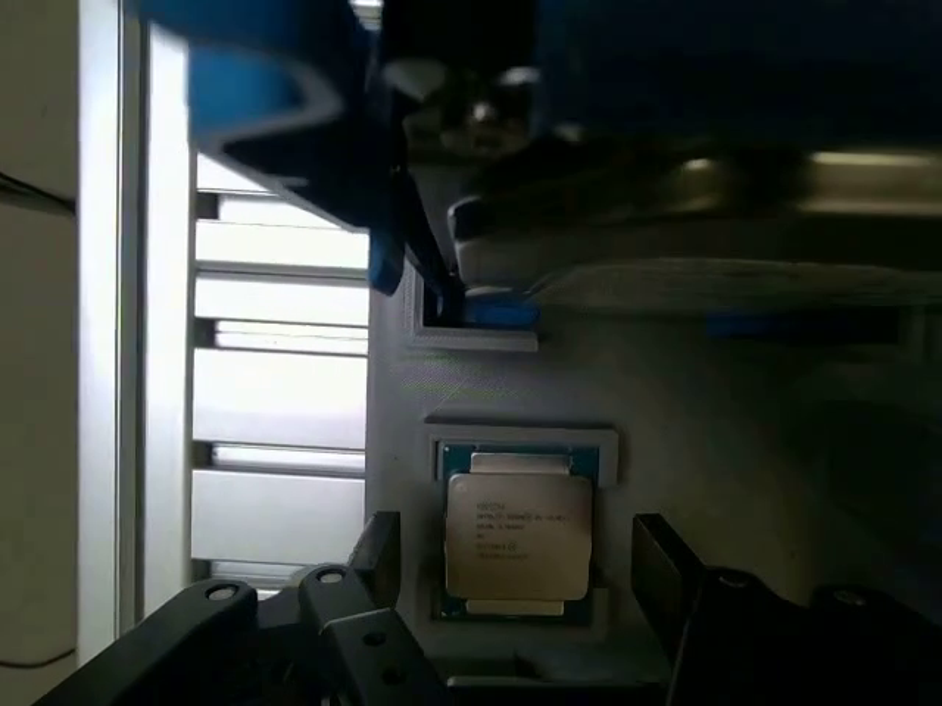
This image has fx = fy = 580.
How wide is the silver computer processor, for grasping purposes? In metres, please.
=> 0.040 m
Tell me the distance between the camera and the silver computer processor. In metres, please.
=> 0.162 m
